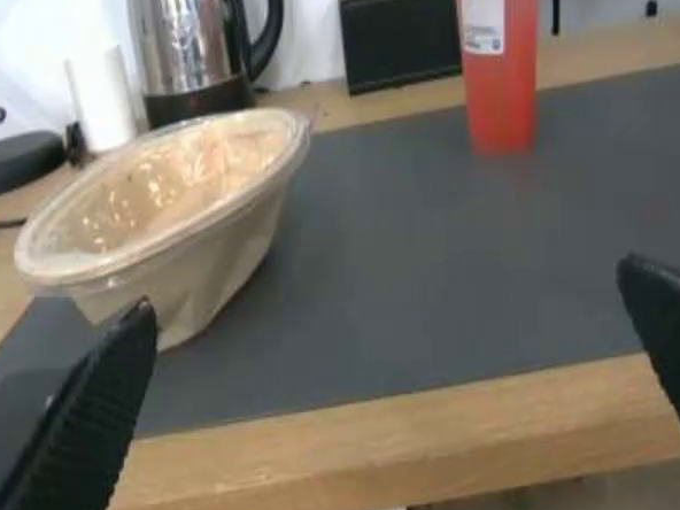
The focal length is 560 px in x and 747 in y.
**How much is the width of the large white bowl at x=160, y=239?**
roughly 123 millimeters

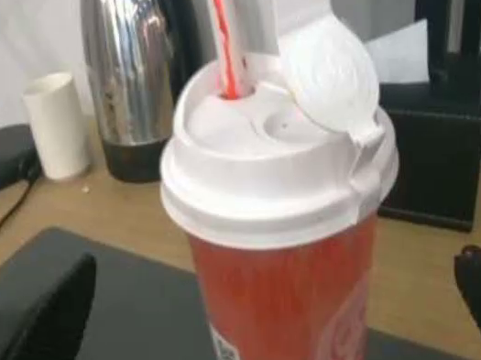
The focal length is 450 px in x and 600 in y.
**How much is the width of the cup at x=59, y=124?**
roughly 69 millimeters

